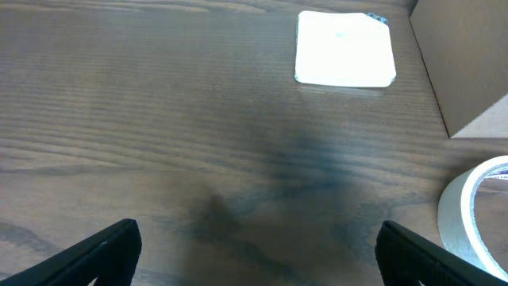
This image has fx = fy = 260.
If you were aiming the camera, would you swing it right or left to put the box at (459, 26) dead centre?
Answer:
right
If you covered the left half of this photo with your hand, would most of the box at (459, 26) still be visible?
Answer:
yes
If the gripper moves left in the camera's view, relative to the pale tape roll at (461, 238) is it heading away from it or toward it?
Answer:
away from it
